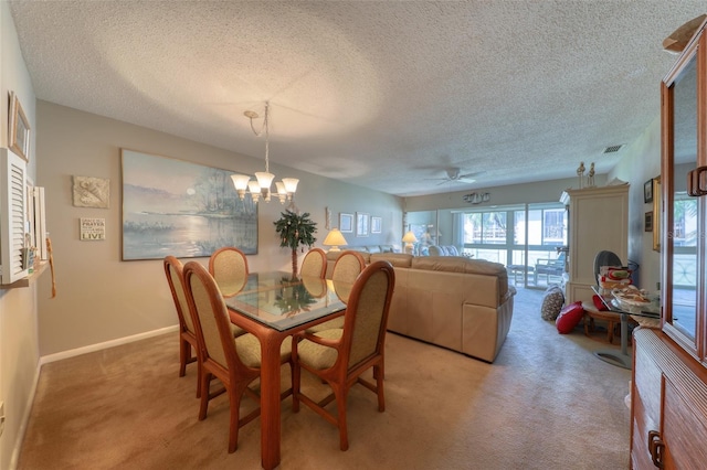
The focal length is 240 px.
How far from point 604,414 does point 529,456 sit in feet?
2.58

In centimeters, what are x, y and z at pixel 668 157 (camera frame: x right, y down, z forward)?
(121, -30, 92)

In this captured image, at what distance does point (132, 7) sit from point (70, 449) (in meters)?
2.49

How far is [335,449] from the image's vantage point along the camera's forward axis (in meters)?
1.36

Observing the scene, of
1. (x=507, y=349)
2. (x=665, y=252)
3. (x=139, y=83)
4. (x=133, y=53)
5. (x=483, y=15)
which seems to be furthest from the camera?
(x=507, y=349)

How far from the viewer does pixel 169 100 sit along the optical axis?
221 cm

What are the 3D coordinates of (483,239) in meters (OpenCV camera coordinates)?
(3.62, 0.14, 6.70)

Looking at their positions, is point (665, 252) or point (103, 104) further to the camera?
point (103, 104)

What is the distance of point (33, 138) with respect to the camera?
6.89 feet

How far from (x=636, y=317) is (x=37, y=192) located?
4033 mm

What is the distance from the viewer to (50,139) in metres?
2.25

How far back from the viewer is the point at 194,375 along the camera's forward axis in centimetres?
205

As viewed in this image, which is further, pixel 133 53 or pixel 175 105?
pixel 175 105

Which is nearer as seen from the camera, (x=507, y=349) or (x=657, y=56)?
(x=657, y=56)

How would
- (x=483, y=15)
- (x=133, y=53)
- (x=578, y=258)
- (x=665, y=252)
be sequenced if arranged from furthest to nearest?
(x=578, y=258) > (x=133, y=53) > (x=483, y=15) > (x=665, y=252)

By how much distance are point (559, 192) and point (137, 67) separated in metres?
6.89

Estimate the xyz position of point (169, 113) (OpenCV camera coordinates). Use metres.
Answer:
(-1.87, -1.24, 2.44)

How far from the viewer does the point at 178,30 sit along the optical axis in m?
1.44

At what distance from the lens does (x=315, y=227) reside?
4461 mm

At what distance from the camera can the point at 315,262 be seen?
291cm

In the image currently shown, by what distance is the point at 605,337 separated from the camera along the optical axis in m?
2.87

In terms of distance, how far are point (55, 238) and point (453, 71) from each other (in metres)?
3.82

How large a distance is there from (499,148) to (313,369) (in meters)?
3.60
